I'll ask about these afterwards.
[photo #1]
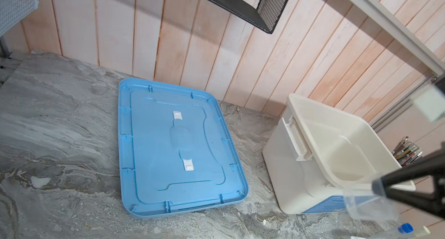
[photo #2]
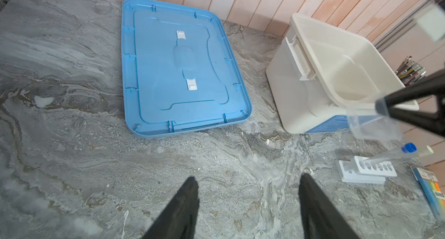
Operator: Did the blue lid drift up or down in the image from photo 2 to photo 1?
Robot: Down
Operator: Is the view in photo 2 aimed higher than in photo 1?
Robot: No
